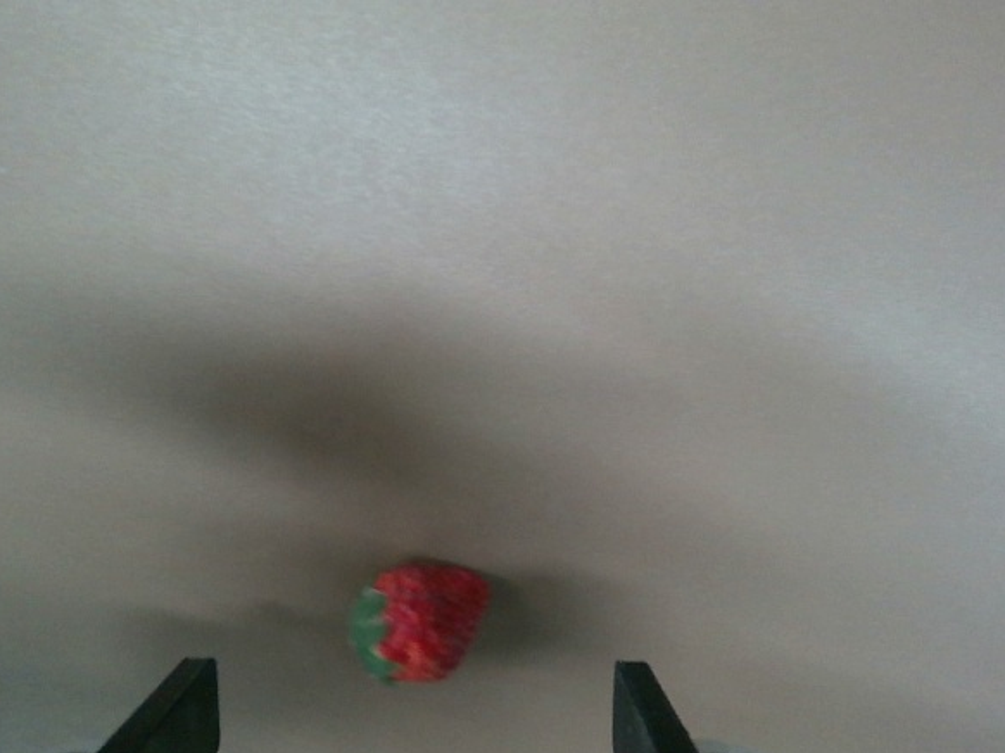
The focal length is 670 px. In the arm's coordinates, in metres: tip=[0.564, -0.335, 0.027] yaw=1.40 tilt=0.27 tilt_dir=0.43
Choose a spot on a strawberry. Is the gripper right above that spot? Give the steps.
Strawberry: at (413, 620)
Spot straight below the gripper: (416, 668)
Gap right in the picture ≈ 0.001 m
Gap up in the picture ≈ 0.011 m
Picture right, in the arm's axes = (cos(yaw), sin(yaw)) = (cos(1.40), sin(1.40)) = (0.170, 0.985)
Picture up, in the arm's axes = (-sin(yaw), cos(yaw)) = (-0.985, 0.170)
Move = gap right * picture right + gap up * picture up = 0.001 * (0.170, 0.985) + 0.011 * (-0.985, 0.170) = (-0.011, 0.003) m
Goal = tip + move = (0.564, -0.335) + (-0.011, 0.003) = (0.553, -0.332) m
Distance to move = sqrt((-0.011)^2 + 0.003^2) = 0.011 m
Lined up (within 0.02 m)? 0.011 < 0.02, so yes
